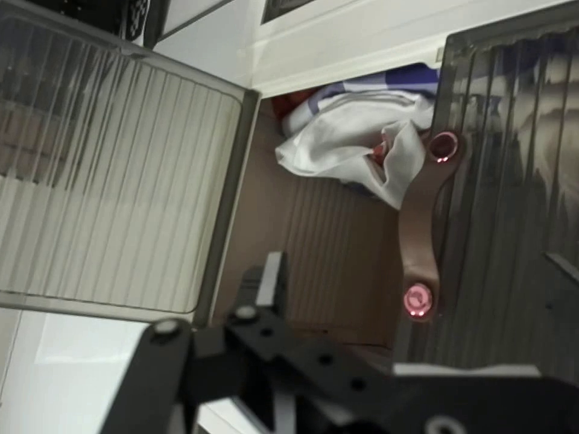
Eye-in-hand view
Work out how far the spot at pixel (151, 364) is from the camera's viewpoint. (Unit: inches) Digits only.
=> 3.8
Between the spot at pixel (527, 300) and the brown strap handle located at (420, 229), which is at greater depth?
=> brown strap handle located at (420, 229)
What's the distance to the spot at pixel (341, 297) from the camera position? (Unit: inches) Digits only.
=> 20.2
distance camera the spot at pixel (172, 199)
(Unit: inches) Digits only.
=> 14.7
